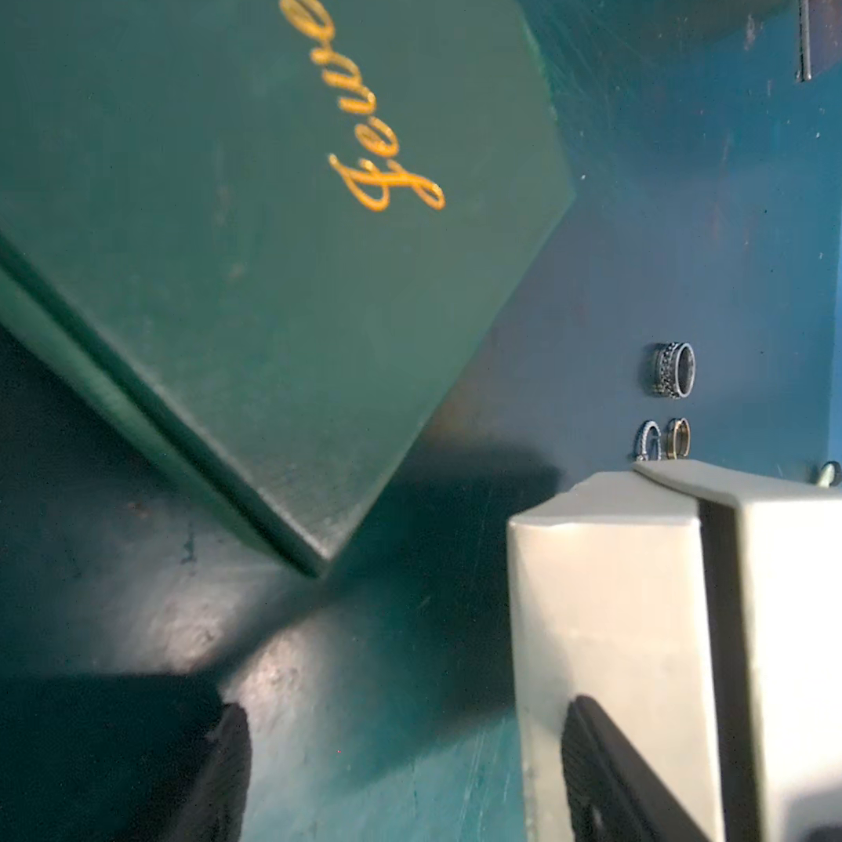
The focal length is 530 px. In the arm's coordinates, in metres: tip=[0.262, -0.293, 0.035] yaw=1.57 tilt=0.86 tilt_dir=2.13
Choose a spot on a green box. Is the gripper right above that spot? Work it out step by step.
Green box: pixel (154, 186)
Going straight down, the gripper lands at: (336, 649)
Gap right in the picture ≈ -0.046 m
Gap up in the picture ≈ 0.072 m
Picture right, in the arm's axes = (cos(yaw), sin(yaw)) = (cos(1.57), sin(1.57)) = (0.001, 1.000)
Picture up, in the arm's axes = (-sin(yaw), cos(yaw)) = (-1.000, 0.001)
Move = gap right * picture right + gap up * picture up = -0.046 * (0.001, 1.000) + 0.072 * (-1.000, 0.001) = (-0.072, -0.046) m
Target = tip + move = (0.262, -0.293) + (-0.072, -0.046) = (0.190, -0.339) m
Distance to move = sqrt((-0.072)^2 + (-0.046)^2) = 0.085 m
Lined up (within 0.02 m)? 0.085 >= 0.02, so no
